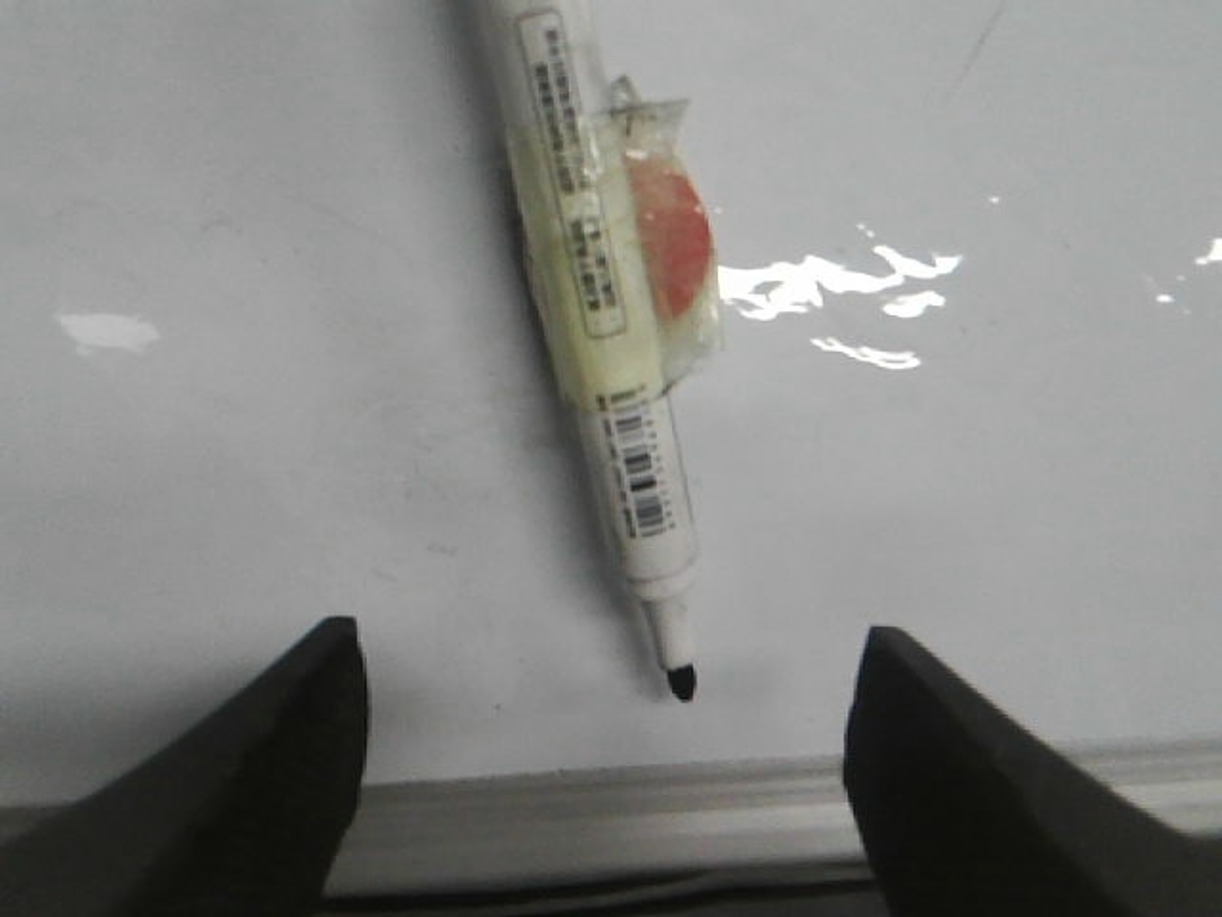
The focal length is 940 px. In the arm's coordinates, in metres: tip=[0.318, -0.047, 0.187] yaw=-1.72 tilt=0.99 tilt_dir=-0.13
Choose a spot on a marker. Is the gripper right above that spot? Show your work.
Marker: pixel (575, 180)
Where the gripper would land: (601, 833)
Error right in the image ≈ -0.006 m
Error up in the image ≈ 0.062 m
Image right, in the arm's axes = (cos(yaw), sin(yaw)) = (cos(-1.72), sin(-1.72)) = (-0.149, -0.989)
Image up, in the arm's axes = (-sin(yaw), cos(yaw)) = (0.989, -0.149)
Move = error right · image right + error up · image up = -0.006 · (-0.149, -0.989) + 0.062 · (0.989, -0.149) = (0.062, -0.003) m
New position = tip + move = (0.318, -0.047) + (0.062, -0.003) = (0.380, -0.050) m
Distance to move = √(0.062² + (-0.003)²) = 0.062 m
Lined up (within 0.02 m)? 0.062 ≥ 0.02, so no
